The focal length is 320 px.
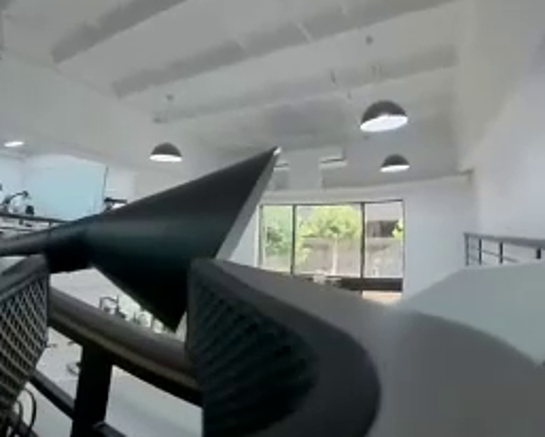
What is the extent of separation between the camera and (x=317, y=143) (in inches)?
260.90

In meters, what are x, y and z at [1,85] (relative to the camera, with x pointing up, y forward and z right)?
(1.759, 3.246, -3.857)

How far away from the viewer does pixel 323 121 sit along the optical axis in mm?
6264

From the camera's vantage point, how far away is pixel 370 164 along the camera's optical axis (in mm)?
6472

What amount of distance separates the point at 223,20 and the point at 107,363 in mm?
4043

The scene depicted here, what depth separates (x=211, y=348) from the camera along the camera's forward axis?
0.108 m

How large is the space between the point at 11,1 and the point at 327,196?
628.8 cm

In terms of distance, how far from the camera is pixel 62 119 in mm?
4227

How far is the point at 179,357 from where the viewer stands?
0.524 m

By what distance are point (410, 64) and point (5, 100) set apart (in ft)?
19.998

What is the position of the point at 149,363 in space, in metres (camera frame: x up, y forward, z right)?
(-0.249, 0.522, -0.177)

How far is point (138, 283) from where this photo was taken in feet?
0.748

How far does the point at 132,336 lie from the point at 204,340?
52.8 cm

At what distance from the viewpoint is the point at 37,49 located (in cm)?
338.3

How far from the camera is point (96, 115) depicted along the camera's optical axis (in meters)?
4.711

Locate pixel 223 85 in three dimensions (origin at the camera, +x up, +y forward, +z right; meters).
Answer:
(2.092, 4.962, -0.676)
